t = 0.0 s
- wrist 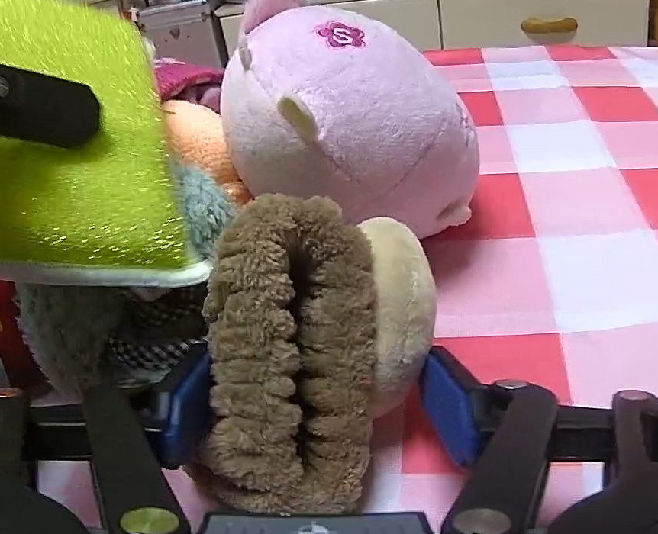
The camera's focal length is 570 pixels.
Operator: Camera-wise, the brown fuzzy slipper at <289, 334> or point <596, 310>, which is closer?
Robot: The brown fuzzy slipper at <289, 334>
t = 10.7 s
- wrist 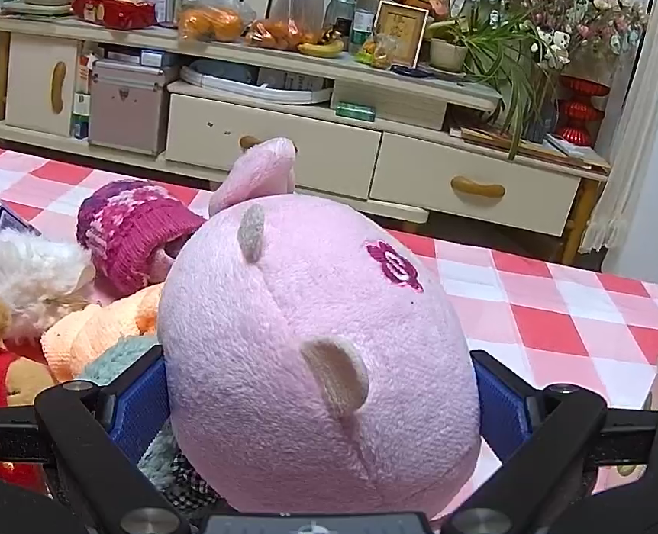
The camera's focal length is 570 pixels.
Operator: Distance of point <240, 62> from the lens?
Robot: 49.7 inches
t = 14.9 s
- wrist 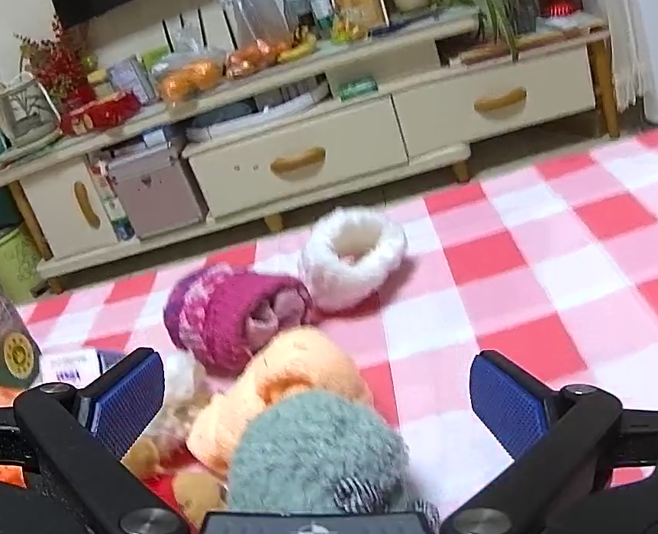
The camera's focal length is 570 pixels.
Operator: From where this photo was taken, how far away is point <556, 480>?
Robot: 2.7 inches
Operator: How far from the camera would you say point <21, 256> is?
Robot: 59.8 inches
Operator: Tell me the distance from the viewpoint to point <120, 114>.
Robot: 51.8 inches
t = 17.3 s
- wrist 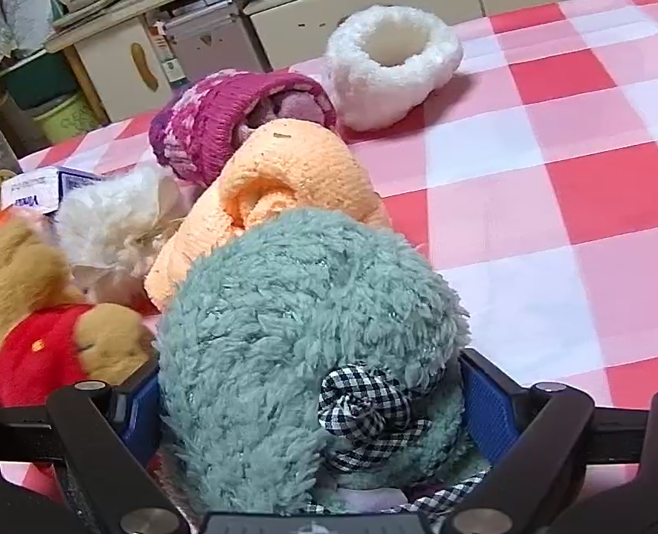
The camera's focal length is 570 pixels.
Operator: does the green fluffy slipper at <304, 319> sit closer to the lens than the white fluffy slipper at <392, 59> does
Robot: Yes
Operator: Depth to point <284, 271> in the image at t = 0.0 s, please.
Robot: 4.4 inches
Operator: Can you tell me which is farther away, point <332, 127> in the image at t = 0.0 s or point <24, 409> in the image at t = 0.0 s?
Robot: Point <332, 127> in the image at t = 0.0 s
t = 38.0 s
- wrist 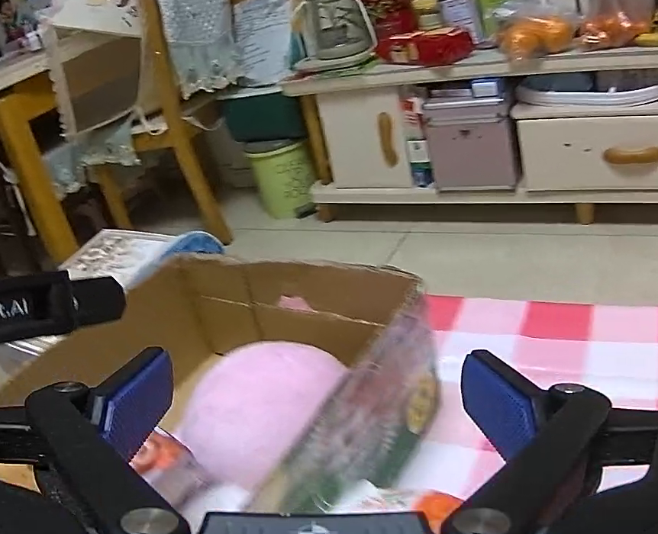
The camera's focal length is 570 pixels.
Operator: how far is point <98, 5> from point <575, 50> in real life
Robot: 43.4 inches
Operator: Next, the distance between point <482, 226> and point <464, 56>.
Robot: 16.6 inches
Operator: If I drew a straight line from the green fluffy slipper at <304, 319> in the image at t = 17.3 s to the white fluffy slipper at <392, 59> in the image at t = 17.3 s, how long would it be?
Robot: 8.6 inches
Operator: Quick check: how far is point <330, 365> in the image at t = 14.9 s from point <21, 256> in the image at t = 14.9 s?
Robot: 61.3 inches
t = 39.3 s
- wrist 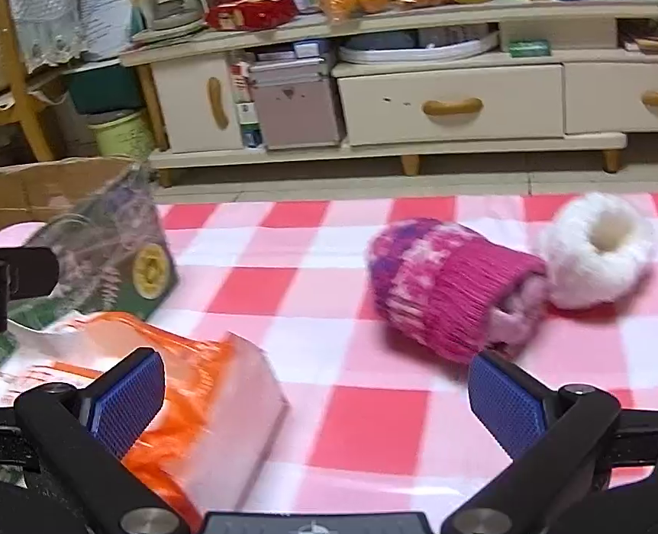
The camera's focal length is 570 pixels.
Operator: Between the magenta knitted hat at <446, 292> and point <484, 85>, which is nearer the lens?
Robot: The magenta knitted hat at <446, 292>
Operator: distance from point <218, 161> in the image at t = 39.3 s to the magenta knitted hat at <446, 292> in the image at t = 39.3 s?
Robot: 45.8 inches
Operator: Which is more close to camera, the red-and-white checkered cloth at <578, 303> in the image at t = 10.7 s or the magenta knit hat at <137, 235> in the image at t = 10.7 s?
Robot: The magenta knit hat
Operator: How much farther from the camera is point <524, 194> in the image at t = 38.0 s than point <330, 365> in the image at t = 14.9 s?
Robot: 38.5 inches
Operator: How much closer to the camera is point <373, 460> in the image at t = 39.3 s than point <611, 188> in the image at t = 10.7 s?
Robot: 38.4 inches
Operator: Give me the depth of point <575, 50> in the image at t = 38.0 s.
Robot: 42.8 inches
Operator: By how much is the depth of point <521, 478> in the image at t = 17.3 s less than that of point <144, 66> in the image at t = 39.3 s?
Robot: 51.0 inches
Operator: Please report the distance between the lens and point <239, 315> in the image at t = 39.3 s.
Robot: 17.9 inches
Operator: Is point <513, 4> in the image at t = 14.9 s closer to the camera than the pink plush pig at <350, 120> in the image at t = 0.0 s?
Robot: No
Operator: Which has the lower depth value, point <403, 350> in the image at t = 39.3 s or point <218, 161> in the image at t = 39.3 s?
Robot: Point <403, 350> in the image at t = 39.3 s
